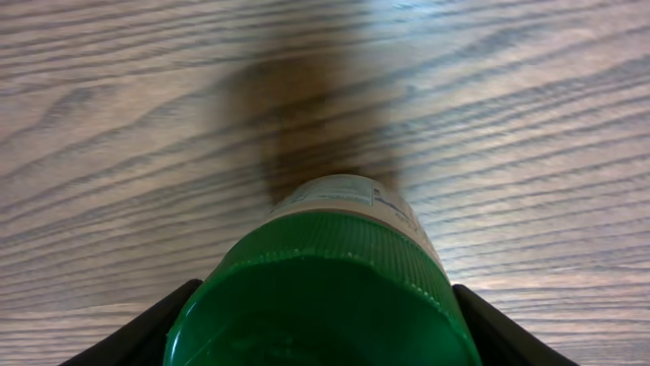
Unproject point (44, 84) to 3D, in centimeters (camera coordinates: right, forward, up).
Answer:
(-12.4, 14.3, 4.3)

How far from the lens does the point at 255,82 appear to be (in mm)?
140

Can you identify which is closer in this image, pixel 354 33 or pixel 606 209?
pixel 354 33

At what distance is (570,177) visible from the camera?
0.493ft

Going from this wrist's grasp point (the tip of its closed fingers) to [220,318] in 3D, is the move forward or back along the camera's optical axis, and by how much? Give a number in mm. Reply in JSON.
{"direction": "back", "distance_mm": 32}

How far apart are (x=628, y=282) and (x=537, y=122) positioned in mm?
107

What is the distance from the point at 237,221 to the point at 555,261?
0.164 meters

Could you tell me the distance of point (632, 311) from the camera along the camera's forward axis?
0.584 ft

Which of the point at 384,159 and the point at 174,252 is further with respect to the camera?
the point at 174,252

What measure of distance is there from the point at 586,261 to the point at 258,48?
19.0 cm

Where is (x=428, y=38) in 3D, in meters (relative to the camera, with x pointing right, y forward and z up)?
(0.040, 0.130, 0.058)

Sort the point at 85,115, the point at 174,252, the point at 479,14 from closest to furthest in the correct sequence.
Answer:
the point at 479,14 → the point at 85,115 → the point at 174,252

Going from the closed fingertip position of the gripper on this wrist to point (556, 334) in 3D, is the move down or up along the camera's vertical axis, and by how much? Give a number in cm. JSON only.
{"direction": "down", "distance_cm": 5.3}

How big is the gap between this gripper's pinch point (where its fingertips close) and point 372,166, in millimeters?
74

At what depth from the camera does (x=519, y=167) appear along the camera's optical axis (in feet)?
0.489

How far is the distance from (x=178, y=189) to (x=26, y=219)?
0.282 feet

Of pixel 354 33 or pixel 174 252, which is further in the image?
pixel 174 252

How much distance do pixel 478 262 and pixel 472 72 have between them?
0.095 m

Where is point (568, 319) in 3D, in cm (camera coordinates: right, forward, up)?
(13.5, 18.2, -7.6)

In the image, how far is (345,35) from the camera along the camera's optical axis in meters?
0.131

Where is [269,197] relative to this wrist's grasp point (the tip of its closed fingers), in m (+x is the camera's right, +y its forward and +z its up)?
(-0.026, 0.065, 0.027)

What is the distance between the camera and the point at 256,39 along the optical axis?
0.133 meters

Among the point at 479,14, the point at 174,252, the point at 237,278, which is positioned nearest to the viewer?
the point at 237,278

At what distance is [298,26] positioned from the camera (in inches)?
5.15

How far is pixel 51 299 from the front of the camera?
0.191m

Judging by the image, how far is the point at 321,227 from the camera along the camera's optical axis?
0.071 meters

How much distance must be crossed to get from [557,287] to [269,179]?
0.161m
